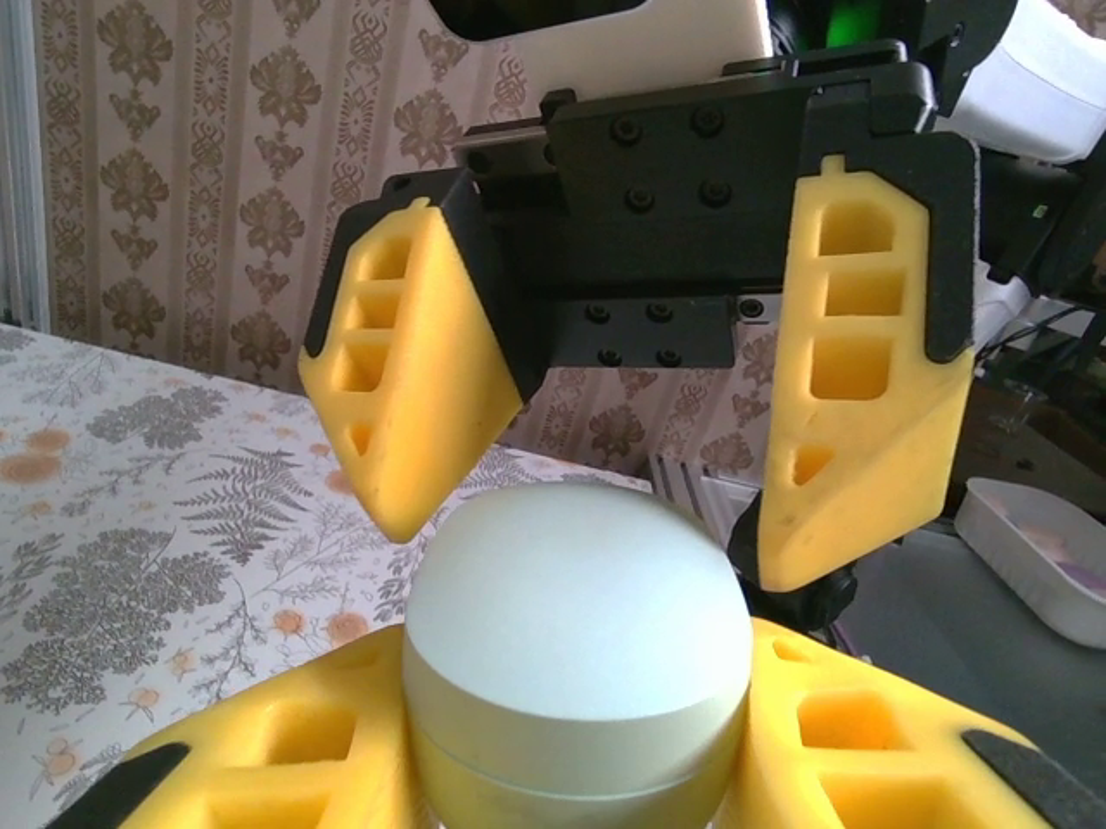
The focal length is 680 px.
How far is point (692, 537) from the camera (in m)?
0.084
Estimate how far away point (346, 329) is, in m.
0.130
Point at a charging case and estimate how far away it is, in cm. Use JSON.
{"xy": [578, 646], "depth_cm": 6.5}
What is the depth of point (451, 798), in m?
0.067
